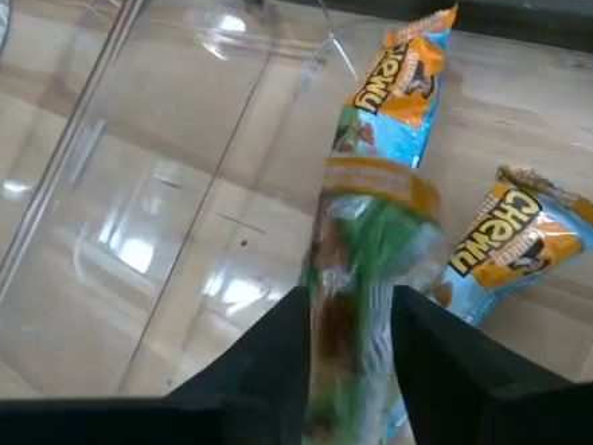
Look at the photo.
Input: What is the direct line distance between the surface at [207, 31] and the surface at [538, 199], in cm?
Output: 19
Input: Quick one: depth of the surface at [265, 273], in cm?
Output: 20
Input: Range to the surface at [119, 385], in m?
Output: 0.22
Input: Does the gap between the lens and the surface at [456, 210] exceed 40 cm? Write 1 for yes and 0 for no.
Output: 0
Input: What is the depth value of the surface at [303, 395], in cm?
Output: 8
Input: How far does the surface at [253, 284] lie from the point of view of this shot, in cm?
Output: 20
